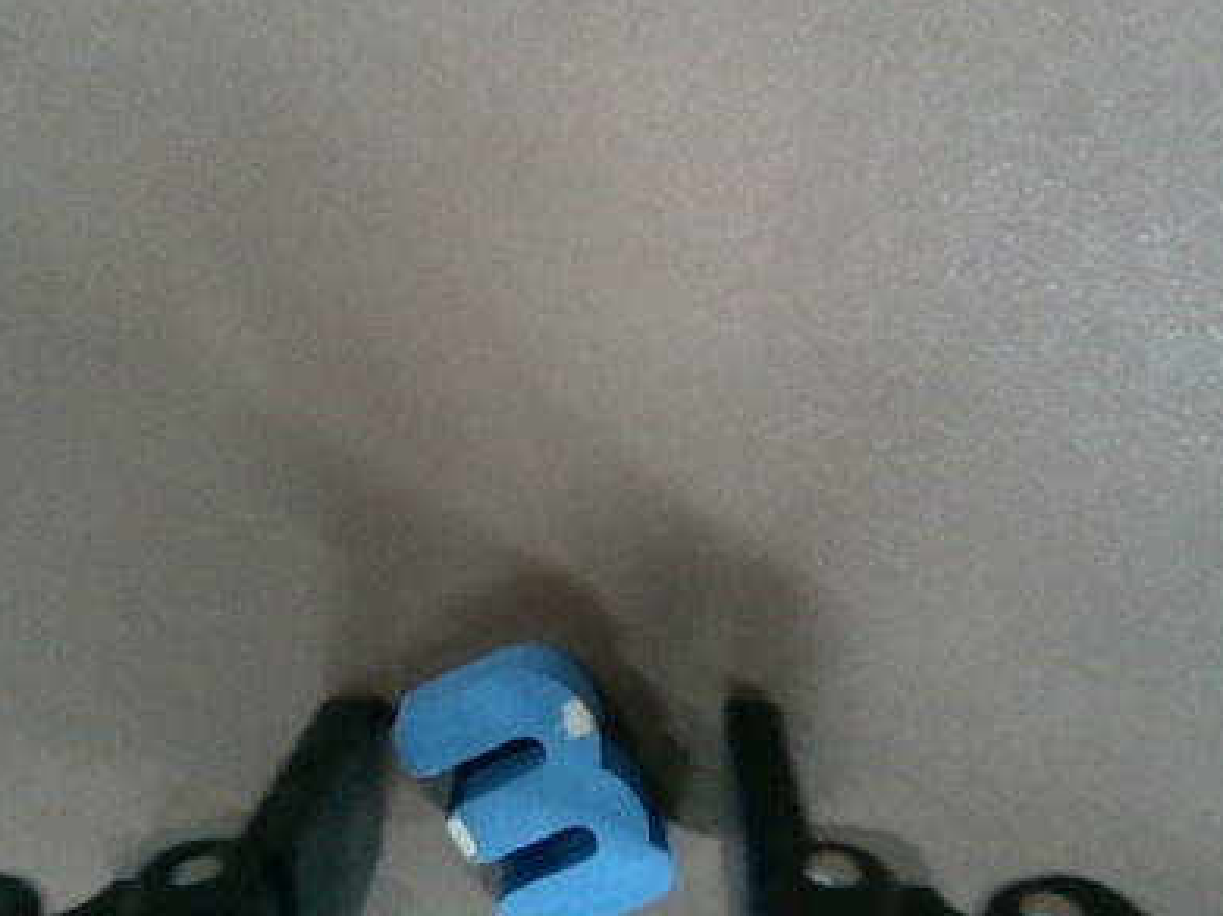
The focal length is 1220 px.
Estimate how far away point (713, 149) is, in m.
0.137
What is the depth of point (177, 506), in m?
0.146
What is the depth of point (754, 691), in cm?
15.2
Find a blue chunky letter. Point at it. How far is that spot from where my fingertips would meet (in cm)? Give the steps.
Where the fingertips would meet: at (551, 812), depth ≈ 16.4 cm
Blue chunky letter: at (534, 798), depth ≈ 14.2 cm
Ahead = object depth − fingertip depth = 14.2 − 16.4 = -2.2 cm
Right of the fingertips ≈ -0.1 cm
Down from the fingertips ≈ -1.0 cm
Straight-line distance = √(ahead² + right² + down²) = √((-2.2)² + (-0.1)² + (-1.0)²) = 2.4 cm
